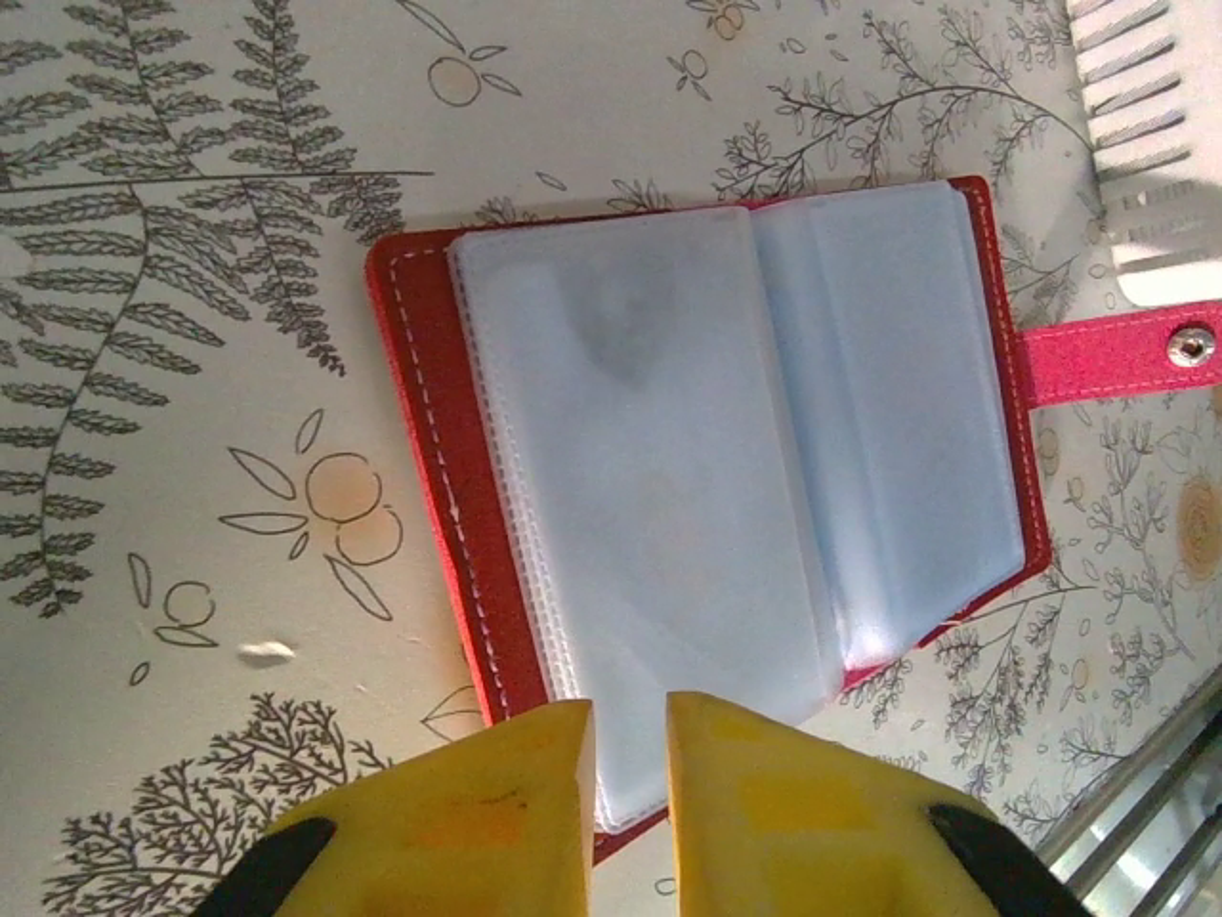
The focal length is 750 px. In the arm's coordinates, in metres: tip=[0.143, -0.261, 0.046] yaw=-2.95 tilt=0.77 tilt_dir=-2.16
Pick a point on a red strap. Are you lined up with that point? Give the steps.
Red strap: at (1100, 358)
Spot straight below the gripper: (543, 695)
Offset right in the image: about 0.155 m
Offset up in the image: about 0.065 m
Image right, in the arm's axes = (cos(yaw), sin(yaw)) = (cos(-2.95), sin(-2.95)) = (-0.982, -0.190)
Image up, in the arm's axes = (-sin(yaw), cos(yaw)) = (0.190, -0.982)
Move = offset right * image right + offset up * image up = 0.155 * (-0.982, -0.190) + 0.065 * (0.190, -0.982) = (-0.140, -0.093) m
Target = tip + move = (0.143, -0.261) + (-0.140, -0.093) = (0.003, -0.354) m
Distance to move = sqrt((-0.140)^2 + (-0.093)^2) = 0.168 m
Lined up (within 0.02 m)? 0.168 >= 0.02, so no
